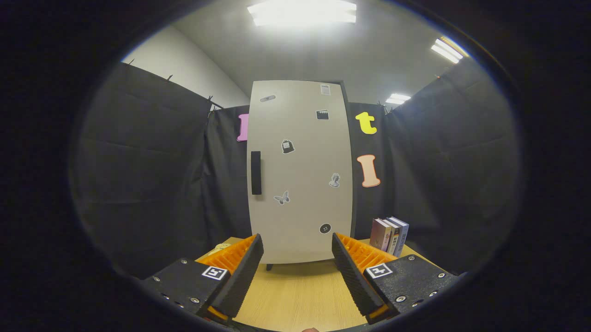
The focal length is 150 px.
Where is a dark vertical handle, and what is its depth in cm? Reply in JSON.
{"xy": [256, 172], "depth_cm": 45.9}
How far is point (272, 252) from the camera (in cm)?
46.5
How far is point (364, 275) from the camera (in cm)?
6.7
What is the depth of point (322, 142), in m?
0.484
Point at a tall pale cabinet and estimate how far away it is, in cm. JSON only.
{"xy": [300, 170], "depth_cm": 48.5}
